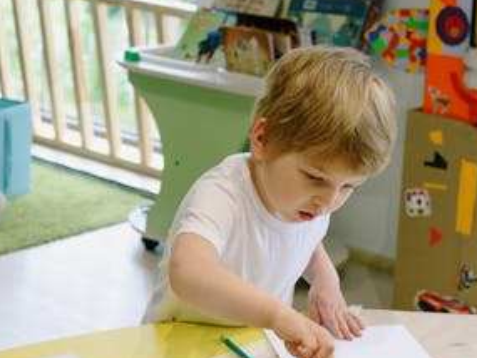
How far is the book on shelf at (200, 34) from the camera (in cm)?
359.6
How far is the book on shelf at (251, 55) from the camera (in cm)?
338.5
